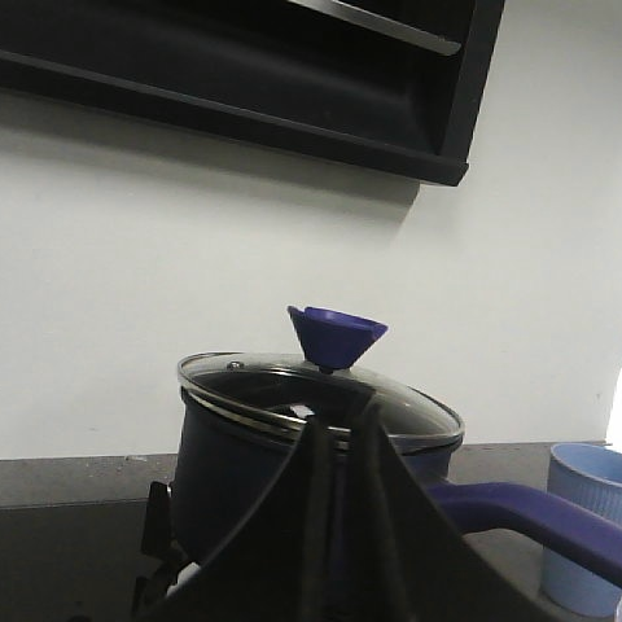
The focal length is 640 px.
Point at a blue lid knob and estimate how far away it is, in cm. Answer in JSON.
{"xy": [336, 337], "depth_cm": 36.0}
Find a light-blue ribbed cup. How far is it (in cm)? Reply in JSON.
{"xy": [612, 485], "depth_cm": 44.9}
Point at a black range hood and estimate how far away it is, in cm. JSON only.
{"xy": [364, 83], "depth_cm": 61.8}
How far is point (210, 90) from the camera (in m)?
0.533
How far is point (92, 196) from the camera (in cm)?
55.1
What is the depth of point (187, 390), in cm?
33.7
